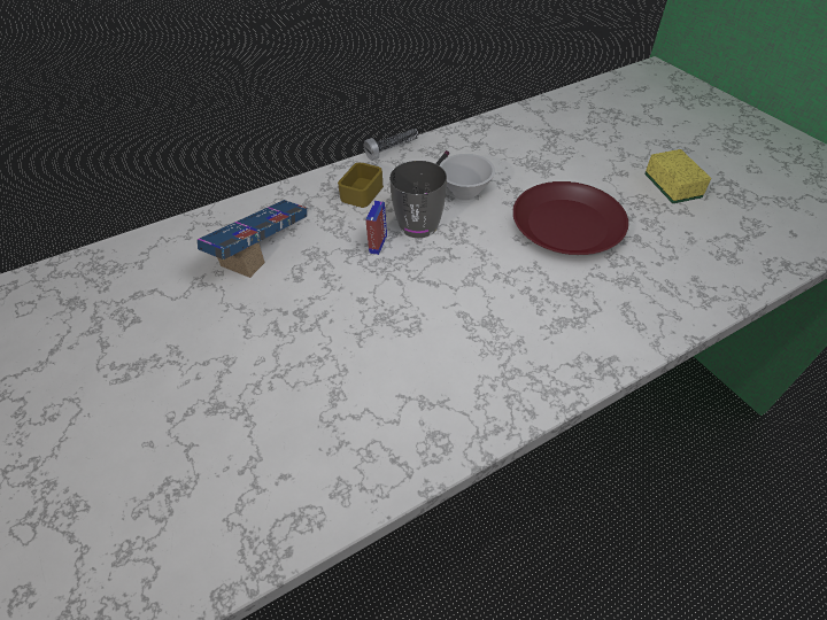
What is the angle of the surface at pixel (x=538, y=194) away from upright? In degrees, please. 54°
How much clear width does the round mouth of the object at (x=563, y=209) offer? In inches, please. 7 inches
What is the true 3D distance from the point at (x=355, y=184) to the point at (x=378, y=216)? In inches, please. 7 inches
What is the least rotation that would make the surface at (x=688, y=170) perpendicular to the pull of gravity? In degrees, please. 0°
